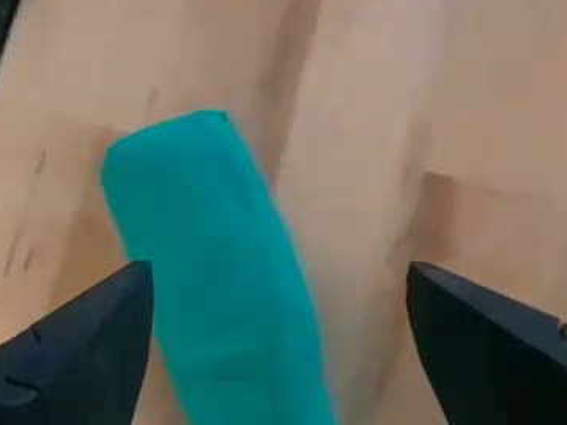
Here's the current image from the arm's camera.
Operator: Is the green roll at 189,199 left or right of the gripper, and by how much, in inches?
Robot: Close to 1.0 inches to the left.
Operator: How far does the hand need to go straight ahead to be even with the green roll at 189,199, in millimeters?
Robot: The green roll at 189,199: 35 millimeters.
